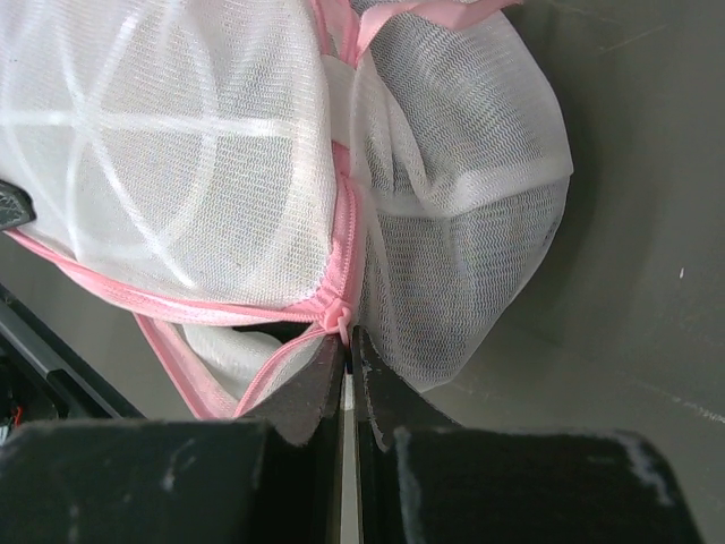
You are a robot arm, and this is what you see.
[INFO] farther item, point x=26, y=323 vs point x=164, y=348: Point x=26, y=323
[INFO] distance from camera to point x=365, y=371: 101 millimeters
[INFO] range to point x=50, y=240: 178 millimeters
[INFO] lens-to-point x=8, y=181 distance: 175 millimeters
